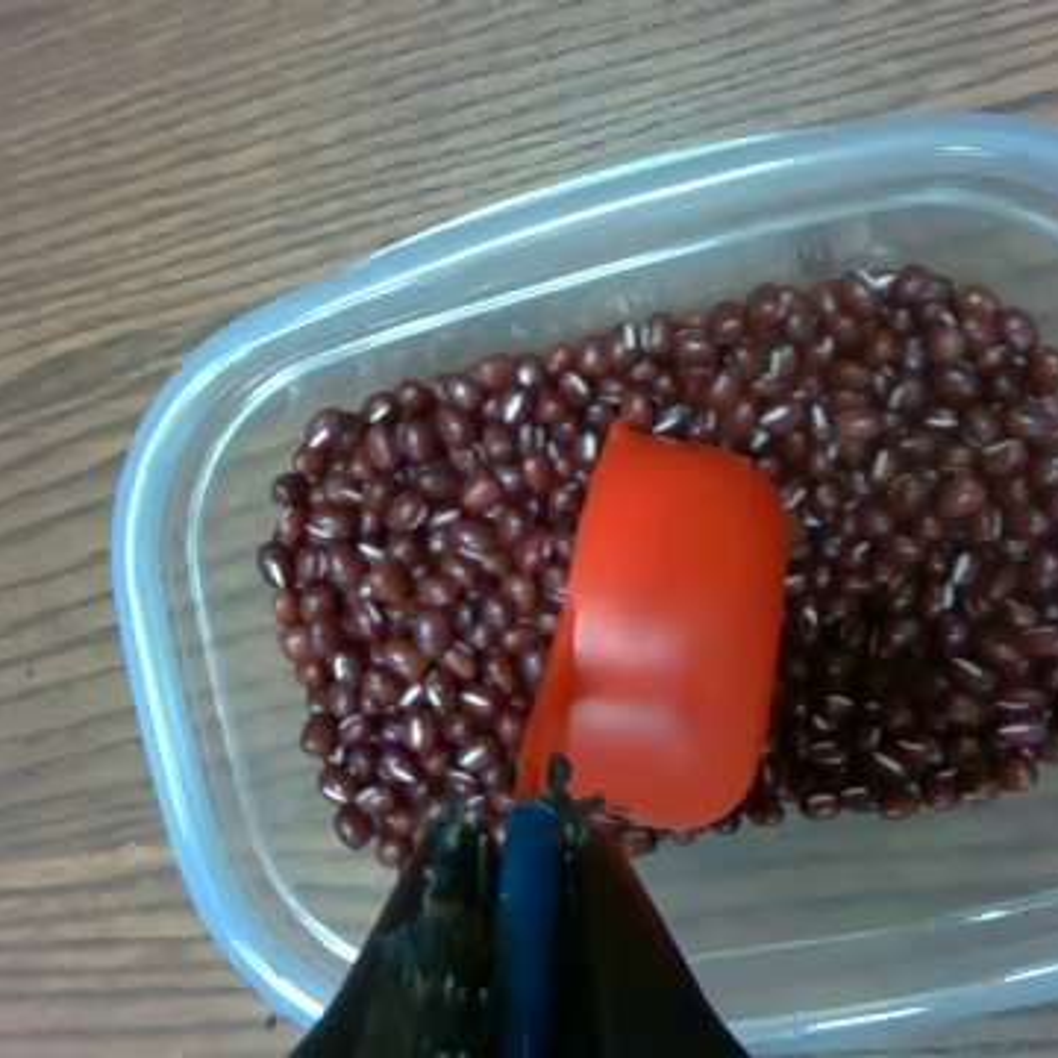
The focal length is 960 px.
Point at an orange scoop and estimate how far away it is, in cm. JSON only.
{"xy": [665, 645], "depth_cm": 12.9}
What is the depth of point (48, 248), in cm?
22.5
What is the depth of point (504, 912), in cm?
7.4
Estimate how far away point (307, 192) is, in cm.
21.2
